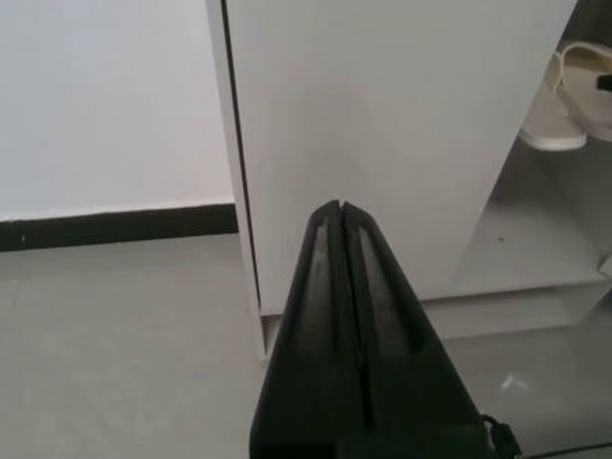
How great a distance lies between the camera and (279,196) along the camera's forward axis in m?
0.422

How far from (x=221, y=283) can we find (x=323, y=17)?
541 millimetres

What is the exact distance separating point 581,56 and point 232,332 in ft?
2.041

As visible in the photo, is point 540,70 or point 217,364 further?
point 217,364

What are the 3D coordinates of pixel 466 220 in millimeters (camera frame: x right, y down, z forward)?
(179, -10, 498)

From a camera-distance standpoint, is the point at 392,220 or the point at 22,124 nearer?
the point at 392,220

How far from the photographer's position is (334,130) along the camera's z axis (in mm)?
378

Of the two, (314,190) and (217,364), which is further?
(217,364)

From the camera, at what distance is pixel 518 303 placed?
2.489 feet

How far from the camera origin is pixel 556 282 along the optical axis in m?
0.631

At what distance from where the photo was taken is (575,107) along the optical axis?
508mm

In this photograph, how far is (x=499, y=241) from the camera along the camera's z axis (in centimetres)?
67.0

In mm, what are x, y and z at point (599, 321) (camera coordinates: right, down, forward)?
(507, 160, 760)

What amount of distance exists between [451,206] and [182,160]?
1.426ft

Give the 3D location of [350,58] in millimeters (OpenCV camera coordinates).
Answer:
(33, -127, 331)

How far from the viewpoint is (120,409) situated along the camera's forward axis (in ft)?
2.092

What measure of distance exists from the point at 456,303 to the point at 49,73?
70.2 centimetres

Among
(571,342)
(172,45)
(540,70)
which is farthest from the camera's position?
(571,342)

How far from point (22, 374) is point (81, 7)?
531 mm

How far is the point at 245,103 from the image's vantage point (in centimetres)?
34.4

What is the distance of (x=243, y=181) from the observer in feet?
1.322

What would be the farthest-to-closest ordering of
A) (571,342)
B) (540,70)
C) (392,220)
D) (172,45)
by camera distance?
(571,342), (172,45), (392,220), (540,70)

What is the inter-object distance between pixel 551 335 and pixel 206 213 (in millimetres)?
625
